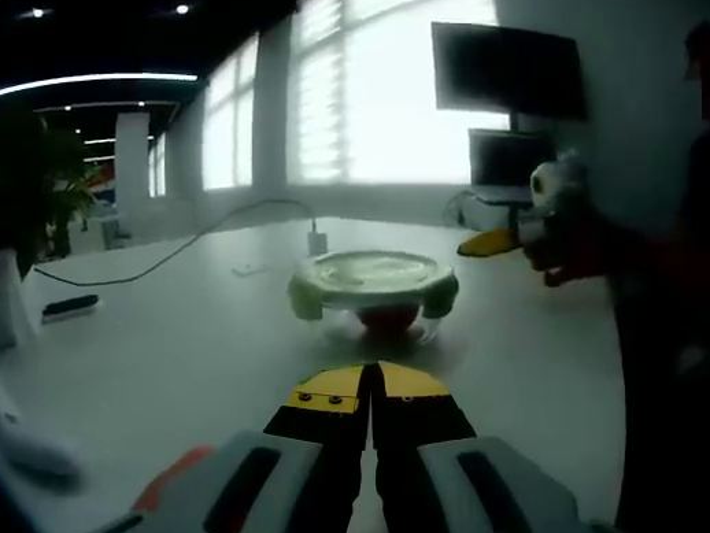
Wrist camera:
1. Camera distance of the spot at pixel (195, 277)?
around 51.4 centimetres
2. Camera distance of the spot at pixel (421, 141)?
around 157.4 centimetres
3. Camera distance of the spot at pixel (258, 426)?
around 17.8 centimetres
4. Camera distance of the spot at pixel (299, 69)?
around 213.3 centimetres
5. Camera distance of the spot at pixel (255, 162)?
around 276.5 centimetres
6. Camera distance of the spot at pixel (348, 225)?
around 116.2 centimetres
